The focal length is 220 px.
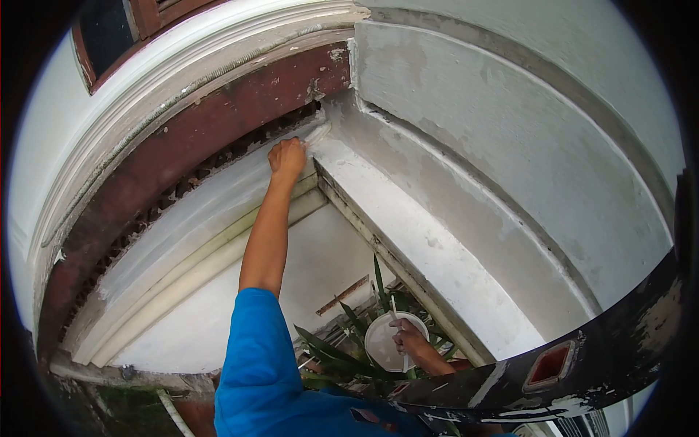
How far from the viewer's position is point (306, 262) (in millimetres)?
1246

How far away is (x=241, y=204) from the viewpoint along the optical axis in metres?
0.552

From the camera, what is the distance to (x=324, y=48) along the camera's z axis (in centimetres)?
27.6

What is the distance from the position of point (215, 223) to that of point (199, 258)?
172 mm

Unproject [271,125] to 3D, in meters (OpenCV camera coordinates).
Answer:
(-0.202, -0.260, 0.509)

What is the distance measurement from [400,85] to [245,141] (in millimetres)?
394

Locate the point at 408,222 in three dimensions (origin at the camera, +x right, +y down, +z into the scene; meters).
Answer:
(0.122, -0.007, 0.456)

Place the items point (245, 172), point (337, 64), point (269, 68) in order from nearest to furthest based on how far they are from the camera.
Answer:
point (269, 68)
point (337, 64)
point (245, 172)

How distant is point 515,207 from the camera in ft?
0.900

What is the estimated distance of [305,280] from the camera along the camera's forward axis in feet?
4.564

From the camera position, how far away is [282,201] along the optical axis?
16.11 inches

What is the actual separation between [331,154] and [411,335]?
18.96 inches

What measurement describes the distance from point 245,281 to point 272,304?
0.065 metres

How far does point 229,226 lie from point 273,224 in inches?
11.32

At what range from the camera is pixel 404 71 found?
27.0cm

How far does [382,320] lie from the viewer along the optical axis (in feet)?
2.015

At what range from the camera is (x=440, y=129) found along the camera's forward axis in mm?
296

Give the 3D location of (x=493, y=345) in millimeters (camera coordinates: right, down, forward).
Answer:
(269, 225, 312)

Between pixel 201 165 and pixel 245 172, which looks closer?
pixel 201 165

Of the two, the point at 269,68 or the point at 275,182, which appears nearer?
the point at 269,68

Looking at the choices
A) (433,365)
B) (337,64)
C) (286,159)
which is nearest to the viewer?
(337,64)

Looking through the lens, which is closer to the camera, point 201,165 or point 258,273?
point 258,273

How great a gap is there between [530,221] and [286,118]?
0.585 meters
